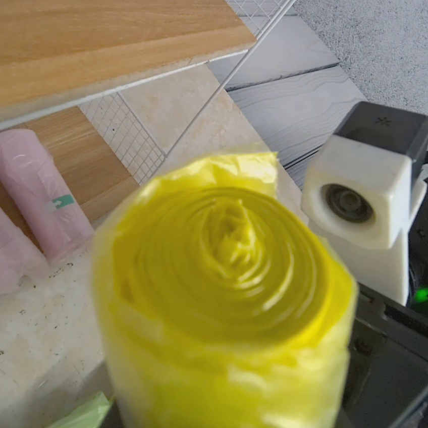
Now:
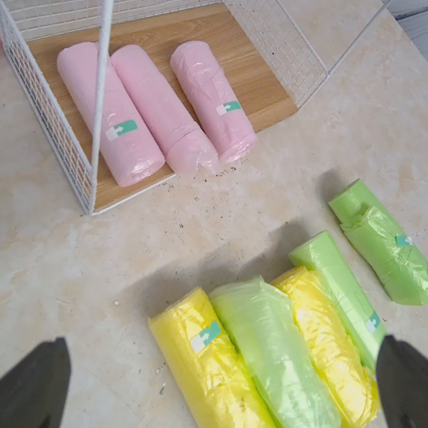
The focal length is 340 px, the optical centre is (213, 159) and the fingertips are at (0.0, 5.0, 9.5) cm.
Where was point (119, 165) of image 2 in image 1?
out of view
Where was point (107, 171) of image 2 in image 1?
out of view
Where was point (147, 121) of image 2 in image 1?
out of view
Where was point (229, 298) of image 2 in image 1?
out of view
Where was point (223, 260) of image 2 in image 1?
[59, 380]
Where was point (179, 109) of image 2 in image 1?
out of view
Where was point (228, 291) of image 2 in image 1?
out of view
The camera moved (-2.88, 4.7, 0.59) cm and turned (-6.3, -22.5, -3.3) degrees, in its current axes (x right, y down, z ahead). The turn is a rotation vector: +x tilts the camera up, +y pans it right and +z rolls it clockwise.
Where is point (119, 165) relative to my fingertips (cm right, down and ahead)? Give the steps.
In image 1: out of view, so can't triangulate
Estimated depth ≈ 29.5 cm
Right of the camera = (x - centre x) · depth / focal length = (119 - 213) · 29.5 / 340 = -8.2 cm
Down from the camera = (y - centre y) · depth / focal length = (165 - 159) · 29.5 / 340 = 0.5 cm
Offset = (right, down, depth) - fingertips = (-8.2, 0.5, 29.5) - (0.0, 5.0, 9.5) = (-8.2, -4.5, 20.0) cm
Would closing now pinch that exact spot? no
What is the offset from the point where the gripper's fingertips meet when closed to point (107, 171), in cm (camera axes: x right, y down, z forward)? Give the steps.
In image 1: out of view, so can't triangulate
Estimated depth ≈ 32.4 cm
Right of the camera = (x - centre x) · depth / focal length = (107 - 213) · 32.4 / 340 = -10.1 cm
Down from the camera = (y - centre y) · depth / focal length = (171 - 159) · 32.4 / 340 = 1.1 cm
Offset = (right, down, depth) - fingertips = (-10.1, 1.1, 32.4) - (0.0, 5.0, 9.5) = (-10.1, -3.9, 22.9) cm
Would closing now pinch that exact spot? no
